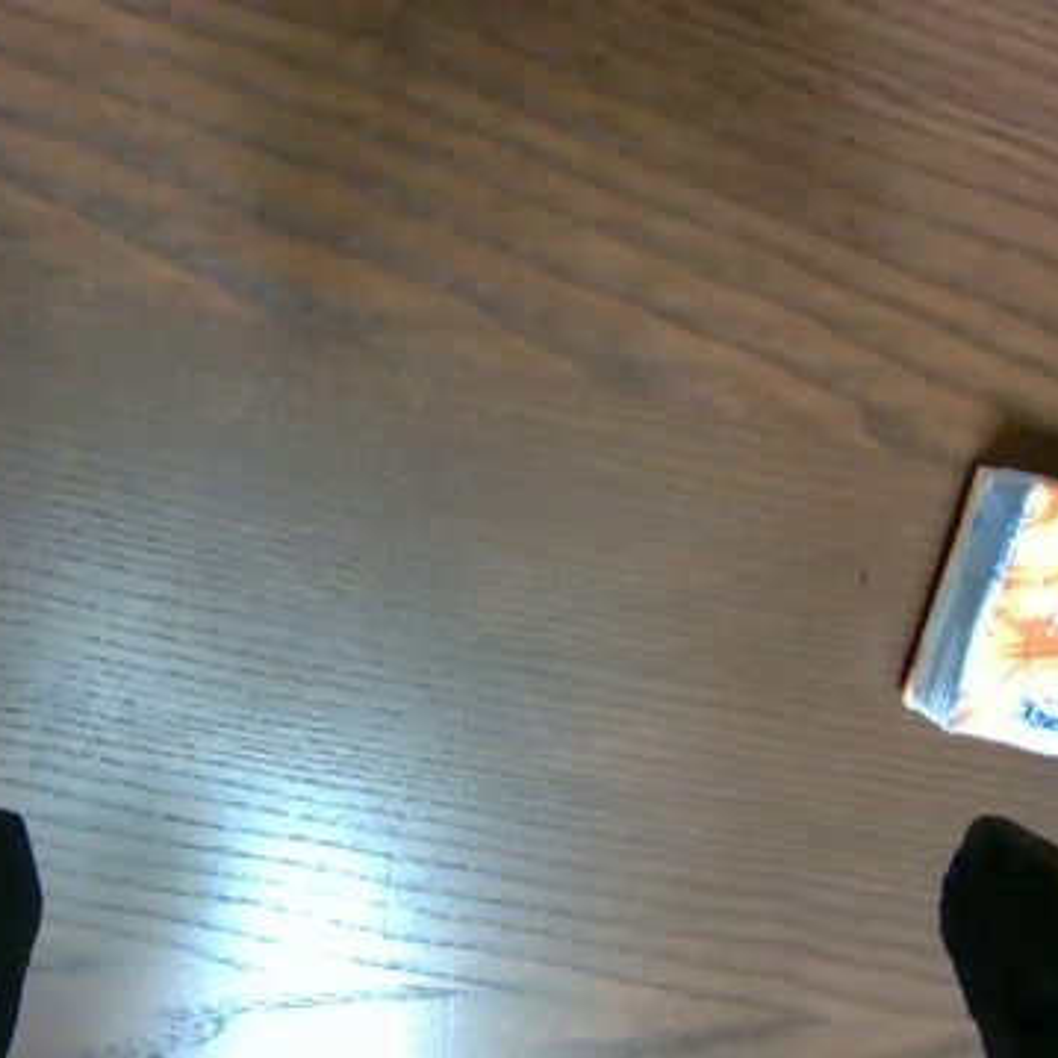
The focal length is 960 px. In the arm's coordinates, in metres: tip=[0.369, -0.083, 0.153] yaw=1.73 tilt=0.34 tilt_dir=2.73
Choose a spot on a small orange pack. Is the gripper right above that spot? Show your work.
Small orange pack: at (1047, 614)
Where the gripper would land: (367, 552)
Offset right in the picture ≈ 0.179 m
Offset up in the picture ≈ -0.015 m
Picture right, in the arm's axes = (cos(yaw), sin(yaw)) = (cos(1.73), sin(1.73)) = (-0.159, 0.987)
Picture up, in the arm's axes = (-sin(yaw), cos(yaw)) = (-0.987, -0.159)
Move = offset right × picture right + offset up × picture up = 0.179 × (-0.159, 0.987) + (-0.015) × (-0.987, -0.159) = (-0.014, 0.179) m
Goal = tip + move = (0.369, -0.083) + (-0.014, 0.179) = (0.355, 0.096) m
Length of the move = √((-0.014)² + 0.179²) = 0.180 m
Lined up (within 0.02 m)? 0.180 ≥ 0.02, so no
